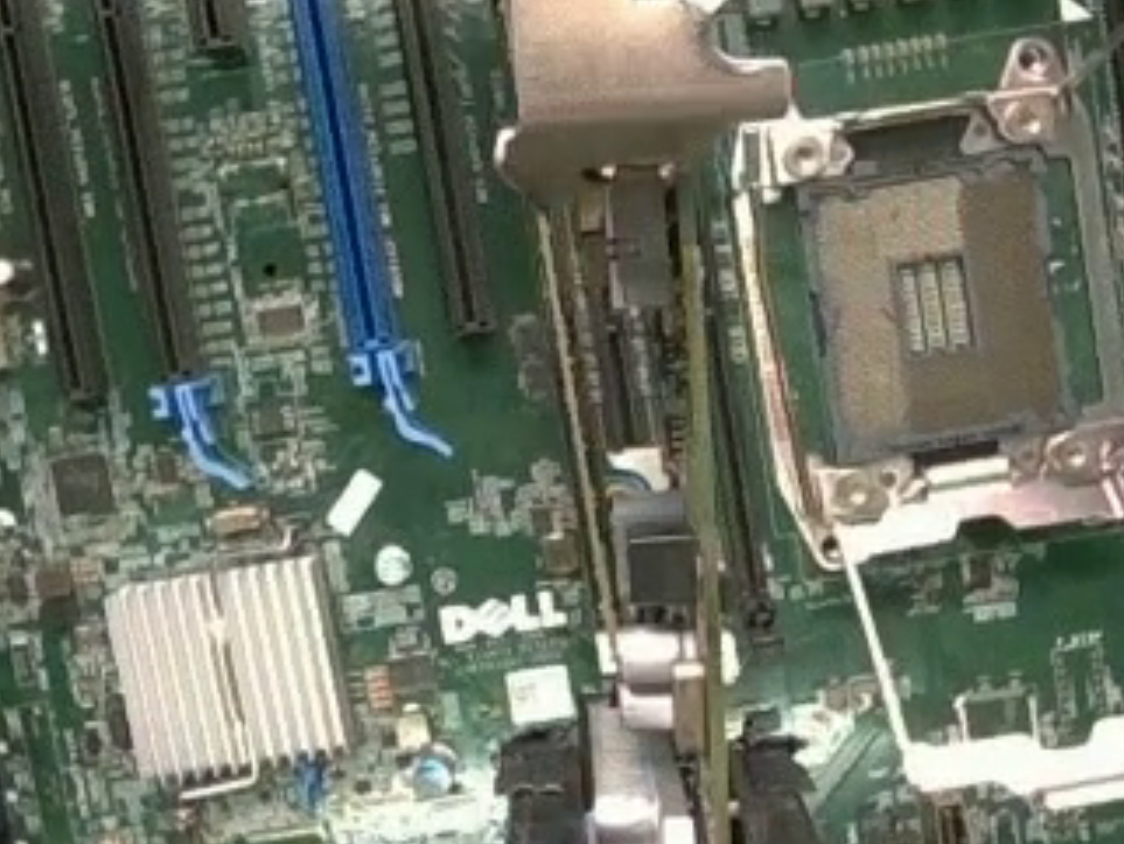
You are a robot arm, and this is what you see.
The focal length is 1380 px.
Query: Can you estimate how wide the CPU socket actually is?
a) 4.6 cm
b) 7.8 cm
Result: b) 7.8 cm
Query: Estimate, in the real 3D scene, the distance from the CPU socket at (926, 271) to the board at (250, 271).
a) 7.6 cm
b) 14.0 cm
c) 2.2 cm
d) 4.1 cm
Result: b) 14.0 cm
